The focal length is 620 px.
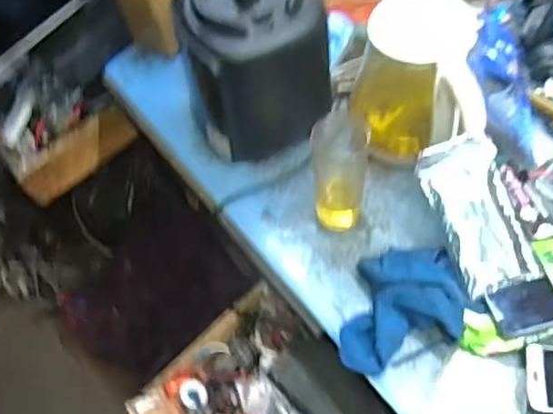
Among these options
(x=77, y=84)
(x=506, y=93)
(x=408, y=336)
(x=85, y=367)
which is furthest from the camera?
(x=85, y=367)

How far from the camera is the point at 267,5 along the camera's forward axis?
2.454 feet

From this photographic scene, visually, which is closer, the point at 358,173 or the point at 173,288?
the point at 358,173

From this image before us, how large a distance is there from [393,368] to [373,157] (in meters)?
0.290

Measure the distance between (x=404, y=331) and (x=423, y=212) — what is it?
17.3 cm

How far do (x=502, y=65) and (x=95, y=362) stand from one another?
117.7 cm

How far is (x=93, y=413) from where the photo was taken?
1.500 m

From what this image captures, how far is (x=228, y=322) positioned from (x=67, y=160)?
45.0 centimetres

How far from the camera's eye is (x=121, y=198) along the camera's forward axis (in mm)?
1664

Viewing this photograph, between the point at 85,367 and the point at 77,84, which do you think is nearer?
the point at 77,84

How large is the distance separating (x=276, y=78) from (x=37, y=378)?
3.857 feet

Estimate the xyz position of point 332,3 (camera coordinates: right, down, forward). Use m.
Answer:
(0.080, -0.297, 0.920)

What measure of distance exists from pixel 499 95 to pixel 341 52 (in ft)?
0.734

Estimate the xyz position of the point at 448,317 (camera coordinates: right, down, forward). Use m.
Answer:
(0.192, 0.124, 0.695)

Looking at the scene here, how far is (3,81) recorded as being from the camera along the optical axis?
120.1 centimetres

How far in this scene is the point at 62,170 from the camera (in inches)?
43.77

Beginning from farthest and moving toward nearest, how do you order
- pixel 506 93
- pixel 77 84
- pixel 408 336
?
pixel 77 84 > pixel 506 93 > pixel 408 336

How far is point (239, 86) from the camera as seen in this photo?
29.77 inches

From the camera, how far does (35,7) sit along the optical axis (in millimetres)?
1040

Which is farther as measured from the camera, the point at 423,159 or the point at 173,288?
the point at 173,288

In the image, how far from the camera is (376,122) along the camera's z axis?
85.6cm

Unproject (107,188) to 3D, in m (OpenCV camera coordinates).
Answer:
(-0.450, -0.047, 1.647)

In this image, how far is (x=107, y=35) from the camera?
1.045 meters
